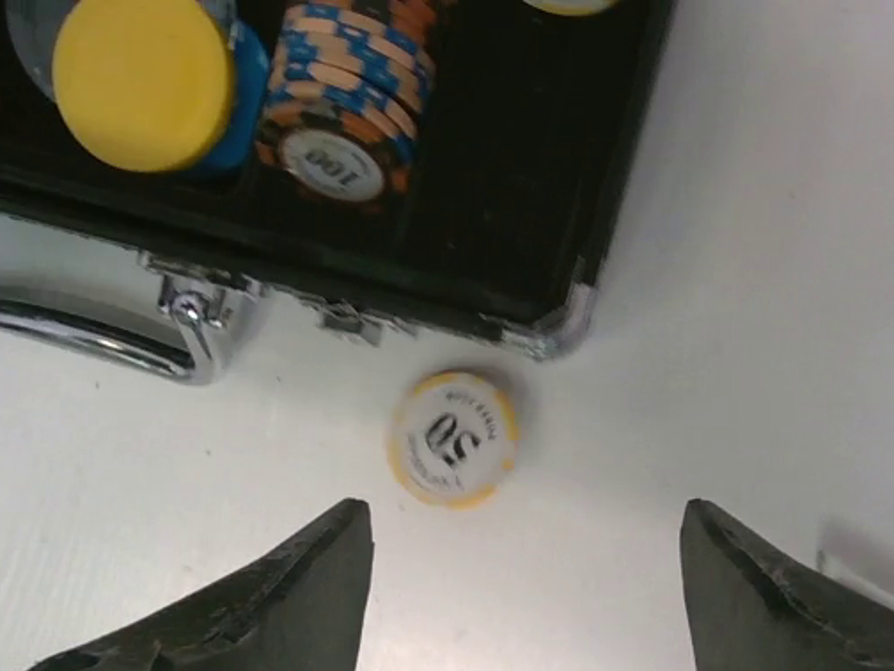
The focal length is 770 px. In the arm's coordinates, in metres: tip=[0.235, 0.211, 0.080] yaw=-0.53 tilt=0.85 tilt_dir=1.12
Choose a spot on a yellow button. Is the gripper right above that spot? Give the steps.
Yellow button: pixel (144, 70)
Going straight down, the gripper lands at: (554, 471)
Gap right in the image ≈ -0.107 m
Gap up in the image ≈ 0.110 m
Image right, in the arm's axes = (cos(yaw), sin(yaw)) = (cos(-0.53), sin(-0.53)) = (0.863, -0.506)
Image up, in the arm's axes = (-sin(yaw), cos(yaw)) = (0.506, 0.863)
Move = gap right × image right + gap up × image up = -0.107 × (0.863, -0.506) + 0.110 × (0.506, 0.863) = (-0.037, 0.149) m
New position = tip + move = (0.235, 0.211) + (-0.037, 0.149) = (0.198, 0.360) m
Distance to move = √((-0.037)² + 0.149²) = 0.154 m
Lined up (within 0.02 m)? 0.154 ≥ 0.02, so no
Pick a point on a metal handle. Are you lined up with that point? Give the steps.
Metal handle: pixel (201, 306)
Going straight down, the gripper lands at: (554, 471)
Gap right in the image ≈ -0.090 m
Gap up in the image ≈ 0.046 m
Image right, in the arm's axes = (cos(yaw), sin(yaw)) = (cos(-0.53), sin(-0.53)) = (0.863, -0.506)
Image up, in the arm's axes = (-sin(yaw), cos(yaw)) = (0.506, 0.863)
Move = gap right × image right + gap up × image up = -0.090 × (0.863, -0.506) + 0.046 × (0.506, 0.863) = (-0.054, 0.085) m
New position = tip + move = (0.235, 0.211) + (-0.054, 0.085) = (0.181, 0.296) m
Distance to move = √((-0.054)² + 0.085²) = 0.101 m
Lined up (within 0.02 m)? 0.101 ≥ 0.02, so no
